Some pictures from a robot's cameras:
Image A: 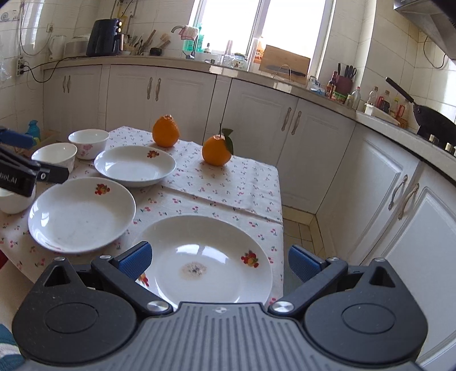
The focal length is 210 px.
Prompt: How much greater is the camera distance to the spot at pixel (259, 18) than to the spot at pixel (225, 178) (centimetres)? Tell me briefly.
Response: 71.8 cm farther.

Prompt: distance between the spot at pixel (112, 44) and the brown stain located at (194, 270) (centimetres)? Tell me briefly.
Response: Roughly 158.9 cm in a straight line.

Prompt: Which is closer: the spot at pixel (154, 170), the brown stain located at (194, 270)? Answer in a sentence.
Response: The closer one is the brown stain located at (194, 270).

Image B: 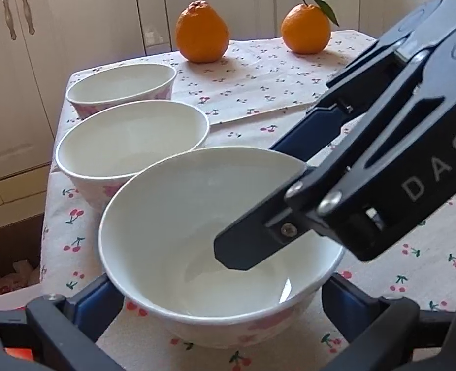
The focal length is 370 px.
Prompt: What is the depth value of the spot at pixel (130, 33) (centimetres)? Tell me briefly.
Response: Maybe 106.5 cm.

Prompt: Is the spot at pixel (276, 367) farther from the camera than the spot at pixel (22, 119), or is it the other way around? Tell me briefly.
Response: The spot at pixel (22, 119), by depth.

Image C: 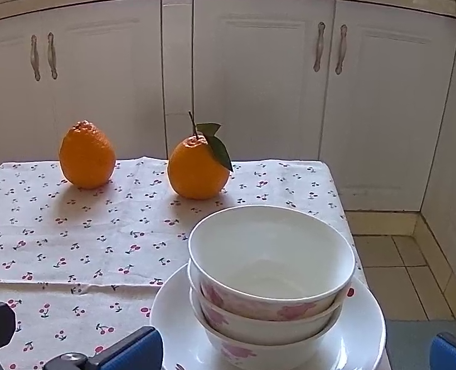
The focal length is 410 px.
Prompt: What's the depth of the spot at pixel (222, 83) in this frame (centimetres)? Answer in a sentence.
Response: The camera is 116.6 cm from the spot at pixel (222, 83).

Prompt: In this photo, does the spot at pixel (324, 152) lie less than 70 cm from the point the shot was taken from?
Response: No.

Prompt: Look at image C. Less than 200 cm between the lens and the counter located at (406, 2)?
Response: Yes.

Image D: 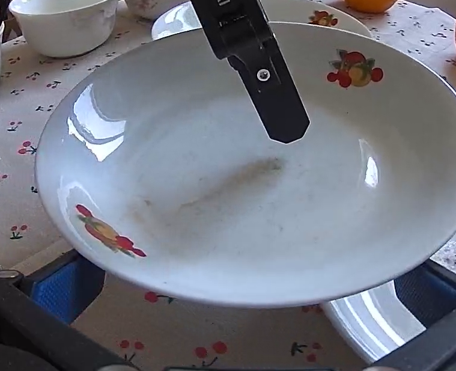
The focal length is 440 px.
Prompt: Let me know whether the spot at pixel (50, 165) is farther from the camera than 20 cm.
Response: No.

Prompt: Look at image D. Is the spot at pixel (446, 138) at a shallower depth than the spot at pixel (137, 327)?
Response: Yes.

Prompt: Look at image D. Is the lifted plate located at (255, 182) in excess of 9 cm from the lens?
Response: Yes.

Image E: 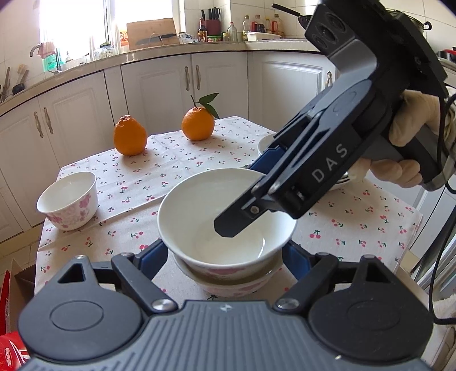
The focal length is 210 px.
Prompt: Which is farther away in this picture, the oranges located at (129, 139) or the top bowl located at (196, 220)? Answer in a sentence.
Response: The oranges are further away.

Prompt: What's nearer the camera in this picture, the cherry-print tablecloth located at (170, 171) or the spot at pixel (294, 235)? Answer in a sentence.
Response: That's the spot at pixel (294, 235).

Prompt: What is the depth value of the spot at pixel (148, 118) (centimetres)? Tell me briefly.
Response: About 104.2 cm.

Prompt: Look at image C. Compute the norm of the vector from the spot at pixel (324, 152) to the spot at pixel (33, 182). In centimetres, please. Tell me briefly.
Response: Straight line: 88.4 cm.

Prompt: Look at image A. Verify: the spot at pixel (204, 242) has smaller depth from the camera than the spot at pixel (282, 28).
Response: Yes.

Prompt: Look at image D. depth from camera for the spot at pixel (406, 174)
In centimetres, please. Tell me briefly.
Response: Around 16.3 cm.

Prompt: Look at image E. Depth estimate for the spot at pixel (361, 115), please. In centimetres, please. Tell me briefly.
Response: Approximately 7.8 cm.

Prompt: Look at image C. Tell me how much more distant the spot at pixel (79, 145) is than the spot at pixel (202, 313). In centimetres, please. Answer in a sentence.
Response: I'd say 28.3 cm.

